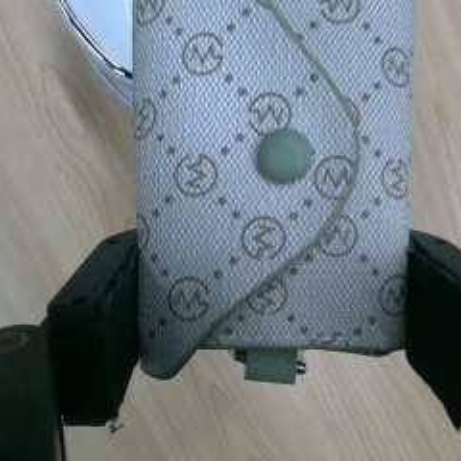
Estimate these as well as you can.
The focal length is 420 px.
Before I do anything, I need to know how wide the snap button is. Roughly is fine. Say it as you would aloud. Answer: eleven millimetres
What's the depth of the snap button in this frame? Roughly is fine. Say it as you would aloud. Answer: seventy-nine millimetres
